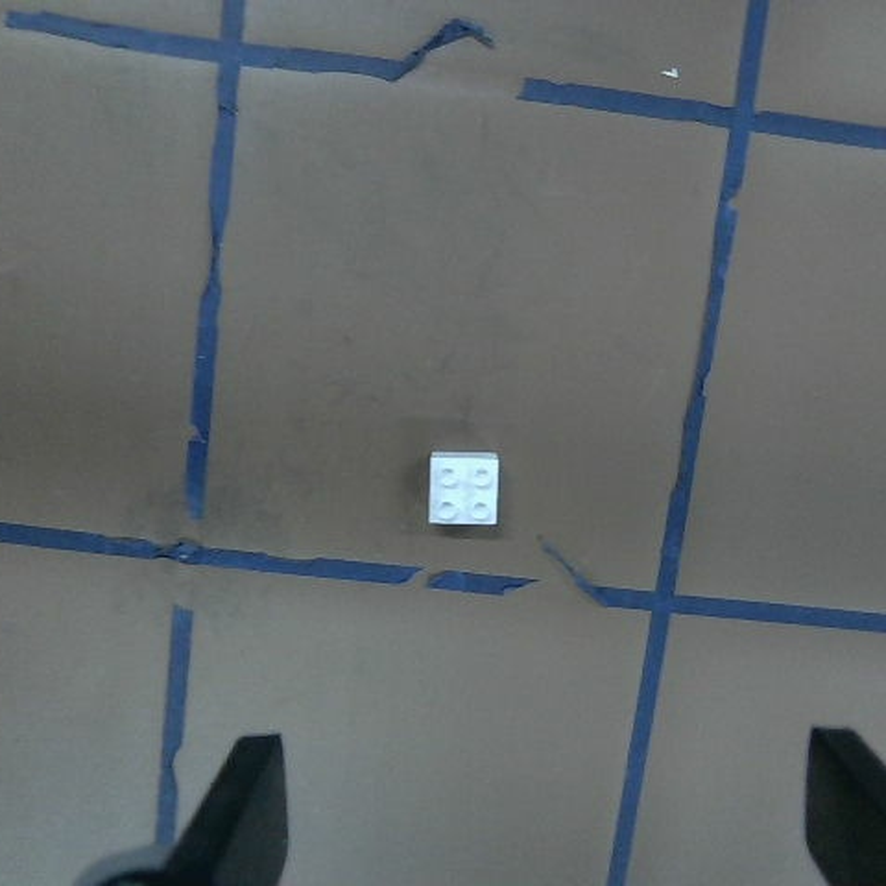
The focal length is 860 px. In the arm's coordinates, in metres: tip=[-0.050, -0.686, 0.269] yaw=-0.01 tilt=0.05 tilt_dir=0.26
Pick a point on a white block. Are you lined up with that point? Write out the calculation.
White block: at (464, 478)
Going straight down, the gripper lands at: (482, 517)
Gap right in the image: about -0.007 m
Gap up in the image: about 0.019 m
Image right, in the arm's axes = (cos(yaw), sin(yaw)) = (cos(-0.01), sin(-0.01)) = (1.000, -0.010)
Image up, in the arm's axes = (-sin(yaw), cos(yaw)) = (0.010, 1.000)
Move = gap right * image right + gap up * image up = -0.007 * (1.000, -0.010) + 0.019 * (0.010, 1.000) = (-0.007, 0.019) m
New position = tip + move = (-0.050, -0.686) + (-0.007, 0.019) = (-0.057, -0.667) m
Length of the move = sqrt((-0.007)^2 + 0.019^2) = 0.02025 m
Lined up (within 0.02 m)? 0.02025 >= 0.02, so no
